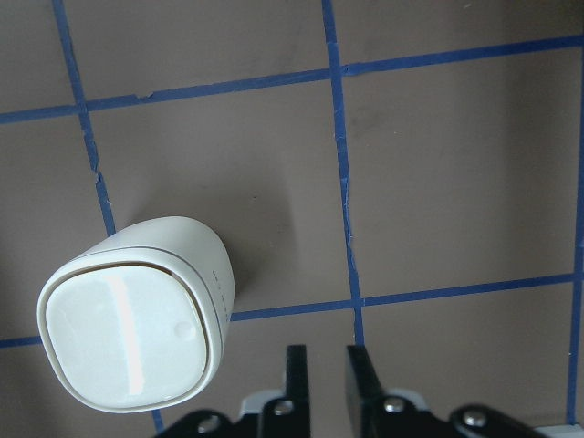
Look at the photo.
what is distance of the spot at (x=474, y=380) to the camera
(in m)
0.483 m
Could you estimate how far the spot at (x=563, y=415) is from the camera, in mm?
498 mm
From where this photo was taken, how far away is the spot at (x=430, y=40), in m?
0.387 m
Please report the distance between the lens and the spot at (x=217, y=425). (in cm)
10.5 cm
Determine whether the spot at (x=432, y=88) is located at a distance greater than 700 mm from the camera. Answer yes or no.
no
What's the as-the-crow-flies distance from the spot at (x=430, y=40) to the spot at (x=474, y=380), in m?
0.373 m
